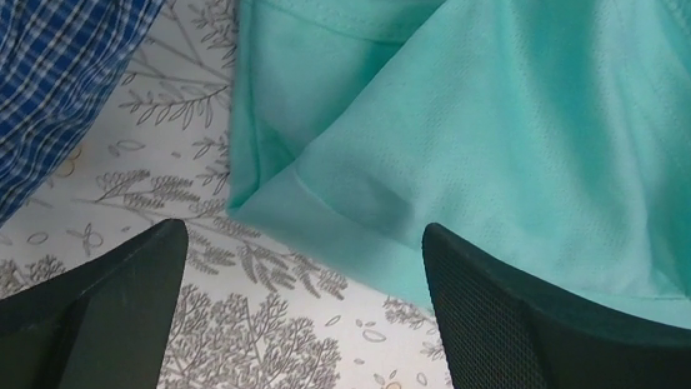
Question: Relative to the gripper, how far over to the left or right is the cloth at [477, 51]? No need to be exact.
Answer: right: 6 centimeters

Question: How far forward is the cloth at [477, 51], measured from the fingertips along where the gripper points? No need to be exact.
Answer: 5 centimeters

